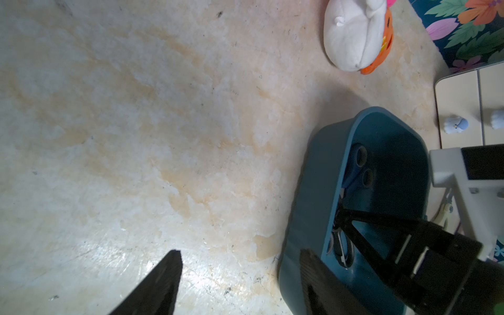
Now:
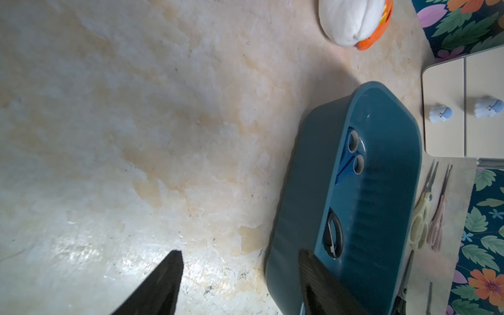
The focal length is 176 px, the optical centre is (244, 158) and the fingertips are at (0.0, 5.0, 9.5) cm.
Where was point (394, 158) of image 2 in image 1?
[402, 172]
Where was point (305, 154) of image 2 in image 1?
[313, 171]
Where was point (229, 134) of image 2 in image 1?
[245, 155]
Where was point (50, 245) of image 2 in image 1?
[108, 247]
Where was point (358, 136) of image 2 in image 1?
[366, 151]
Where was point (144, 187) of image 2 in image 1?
[177, 201]
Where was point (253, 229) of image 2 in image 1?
[267, 237]
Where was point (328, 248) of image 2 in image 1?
[339, 258]
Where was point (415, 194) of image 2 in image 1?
[426, 204]
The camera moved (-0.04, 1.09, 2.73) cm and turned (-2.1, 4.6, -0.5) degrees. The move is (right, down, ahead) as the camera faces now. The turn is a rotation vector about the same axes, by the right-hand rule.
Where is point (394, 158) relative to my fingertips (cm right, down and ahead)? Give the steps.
In image 1: (402, 172)
Lens distortion: small
With the camera's turn undone = (402, 172) rotated by (2.1, -4.6, 0.5) degrees = (378, 166)
Shift in x = 378 − 394 = -16 px
Pixels from centre = 378 − 244 = 134 px
Depth = (focal length × move right − pixels from centre × move ahead) / shift = (176 × (-0.04) − 134 × 2.73) / (-16) = (-7.04 − 365.82) / (-16) = -372.86 / (-16) = 23.3 cm
Right of the camera ≈ 20.0 cm
Down from the camera ≈ 0.1 cm
From the fingertips = (right, down, depth) − fingertips = (20.0, 0.1, 23.3) − (0.0, 5.0, 9.5) = (20.0, -4.9, 13.8) cm
Between the fingers? no
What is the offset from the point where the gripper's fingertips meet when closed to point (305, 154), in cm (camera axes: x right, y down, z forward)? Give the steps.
In image 1: (313, 171)
Lens distortion: small, but non-square pixels can throw off triangulation
Depth ≈ 18.4 cm
Right of the camera = (x − centre x) × depth / focal length = (305 − 244) × 18.4 / 176 = 6.4 cm
Down from the camera = (y − centre y) × depth / focal length = (154 − 158) × 18.4 / 176 = -0.4 cm
From the fingertips = (right, down, depth) − fingertips = (6.4, -0.4, 18.4) − (0.0, 5.0, 9.5) = (6.4, -5.4, 8.9) cm
Between the fingers? no
